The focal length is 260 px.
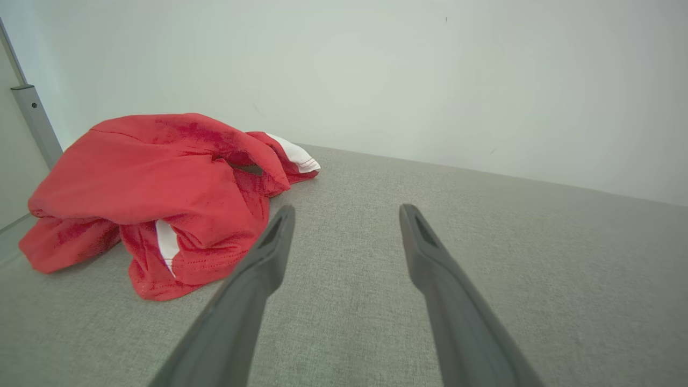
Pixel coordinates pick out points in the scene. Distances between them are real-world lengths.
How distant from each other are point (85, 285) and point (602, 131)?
2.990ft

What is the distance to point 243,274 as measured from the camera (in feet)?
0.248

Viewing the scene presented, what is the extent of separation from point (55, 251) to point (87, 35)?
727mm

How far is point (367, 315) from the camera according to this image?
206 millimetres

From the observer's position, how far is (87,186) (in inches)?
8.38

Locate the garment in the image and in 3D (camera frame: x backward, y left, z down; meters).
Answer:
[162,183], at (-0.215, 0.152, -0.018)

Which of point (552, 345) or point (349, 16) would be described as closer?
point (552, 345)

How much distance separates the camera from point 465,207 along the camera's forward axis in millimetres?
337

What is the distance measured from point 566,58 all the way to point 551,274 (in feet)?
1.694

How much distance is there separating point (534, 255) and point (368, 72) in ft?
1.596

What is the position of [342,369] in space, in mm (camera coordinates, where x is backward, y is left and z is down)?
(-177, 1, 113)

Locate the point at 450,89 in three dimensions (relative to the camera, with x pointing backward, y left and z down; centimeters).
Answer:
(-57.2, -23.6, -25.7)

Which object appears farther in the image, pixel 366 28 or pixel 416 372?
pixel 366 28

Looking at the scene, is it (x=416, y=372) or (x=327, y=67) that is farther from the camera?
(x=327, y=67)

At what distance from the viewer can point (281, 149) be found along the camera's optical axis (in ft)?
1.082

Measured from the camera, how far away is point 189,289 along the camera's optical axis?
209 mm

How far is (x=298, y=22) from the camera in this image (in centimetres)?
54.6

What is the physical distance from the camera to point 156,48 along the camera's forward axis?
60.5cm

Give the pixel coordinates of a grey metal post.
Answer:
(34,118)
